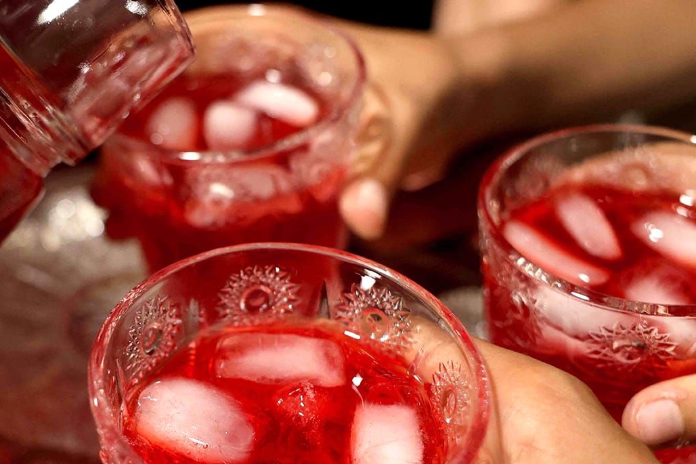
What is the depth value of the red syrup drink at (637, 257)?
326 millimetres
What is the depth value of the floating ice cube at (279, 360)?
291 millimetres
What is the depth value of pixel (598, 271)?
320 millimetres
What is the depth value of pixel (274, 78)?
405 millimetres
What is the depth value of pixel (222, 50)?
407 millimetres
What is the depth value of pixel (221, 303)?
298 millimetres
